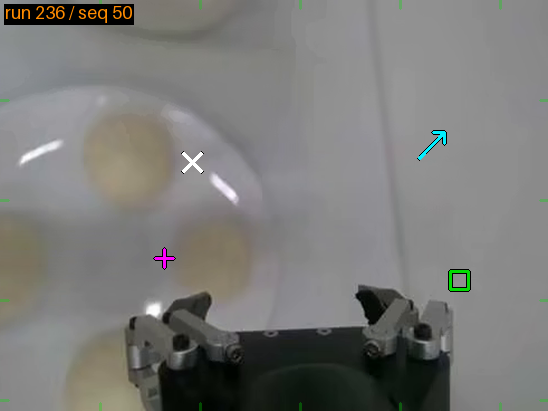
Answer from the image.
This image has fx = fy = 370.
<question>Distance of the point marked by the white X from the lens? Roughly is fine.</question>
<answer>Depth: 39 centimetres.</answer>
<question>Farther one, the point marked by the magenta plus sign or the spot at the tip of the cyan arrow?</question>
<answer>The spot at the tip of the cyan arrow is further away.</answer>
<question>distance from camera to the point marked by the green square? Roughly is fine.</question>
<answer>I'd estimate 47 centimetres.</answer>
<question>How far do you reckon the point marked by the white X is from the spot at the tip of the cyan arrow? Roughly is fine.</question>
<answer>Close to 33 centimetres.</answer>
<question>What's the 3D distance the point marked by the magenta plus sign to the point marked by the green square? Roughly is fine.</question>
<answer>Just about 36 centimetres.</answer>
